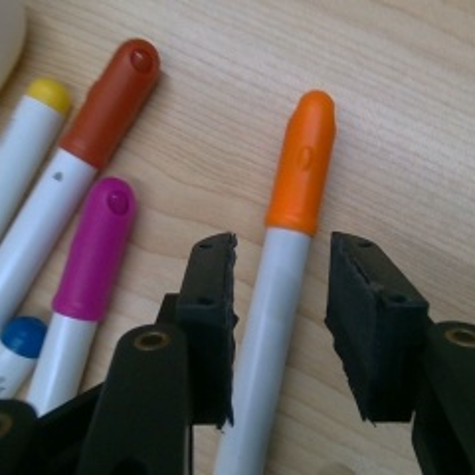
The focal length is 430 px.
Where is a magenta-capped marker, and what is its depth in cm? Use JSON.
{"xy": [86, 260], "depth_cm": 13.8}
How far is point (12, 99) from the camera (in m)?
0.162
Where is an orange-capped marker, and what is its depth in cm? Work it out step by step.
Location: (291, 238)
Edges: (256, 280), (299, 288)
Size in the image = √((299 - 256)² + (288 - 280)²) = 44 px
Real size ≈ 1.4 cm
Distance = focal length · real size / size in the image = 430 · 1.4 / 44 = 13.7 cm
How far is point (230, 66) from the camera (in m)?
0.156
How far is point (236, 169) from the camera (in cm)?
15.2
